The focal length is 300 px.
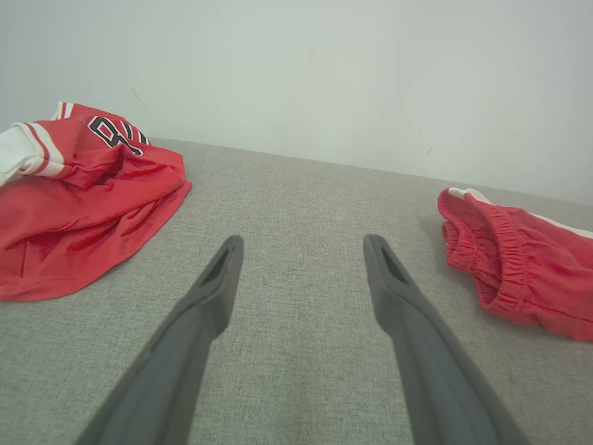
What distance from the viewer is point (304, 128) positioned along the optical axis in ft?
2.035

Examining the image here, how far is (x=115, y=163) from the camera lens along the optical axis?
292 mm

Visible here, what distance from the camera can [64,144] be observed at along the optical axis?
0.259m

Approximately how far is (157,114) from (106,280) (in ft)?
1.656

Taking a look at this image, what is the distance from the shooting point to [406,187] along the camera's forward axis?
1.348ft

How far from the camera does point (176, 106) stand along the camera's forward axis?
610 millimetres

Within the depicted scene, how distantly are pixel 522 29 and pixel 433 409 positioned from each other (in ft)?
2.280

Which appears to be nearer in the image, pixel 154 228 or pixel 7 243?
pixel 7 243

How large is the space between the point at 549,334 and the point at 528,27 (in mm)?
557

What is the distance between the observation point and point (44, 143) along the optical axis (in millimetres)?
242

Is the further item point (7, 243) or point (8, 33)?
point (8, 33)

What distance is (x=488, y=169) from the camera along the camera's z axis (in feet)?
2.103

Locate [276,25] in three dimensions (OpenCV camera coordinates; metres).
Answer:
(-0.035, -0.346, 0.533)

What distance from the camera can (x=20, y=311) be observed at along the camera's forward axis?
18.9cm

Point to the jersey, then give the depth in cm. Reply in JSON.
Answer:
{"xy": [71, 198], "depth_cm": 24.8}

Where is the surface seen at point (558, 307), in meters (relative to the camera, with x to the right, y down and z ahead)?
(0.196, 0.063, 0.212)

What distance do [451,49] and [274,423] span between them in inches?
25.07

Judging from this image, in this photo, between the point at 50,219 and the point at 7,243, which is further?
the point at 50,219

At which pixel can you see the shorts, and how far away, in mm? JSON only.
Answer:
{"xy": [559, 285], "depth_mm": 213}
